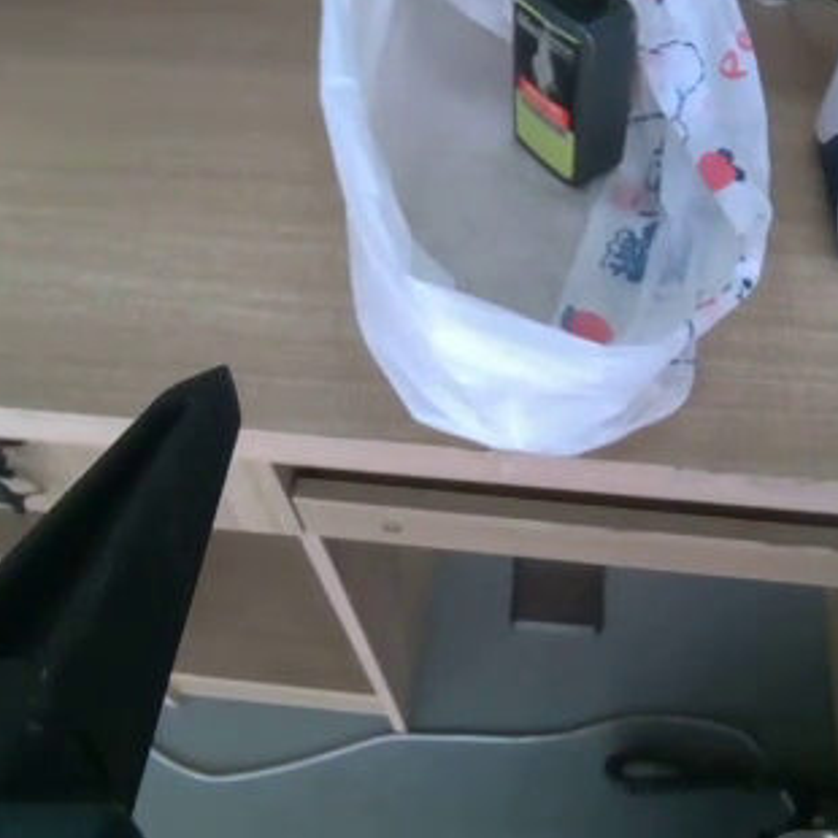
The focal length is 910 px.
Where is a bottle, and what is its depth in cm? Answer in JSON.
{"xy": [571, 12], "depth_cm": 41.8}
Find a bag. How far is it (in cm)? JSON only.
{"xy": [541, 290], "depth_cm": 45.0}
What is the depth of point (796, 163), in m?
0.503
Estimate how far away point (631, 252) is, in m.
0.461
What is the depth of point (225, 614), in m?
0.979
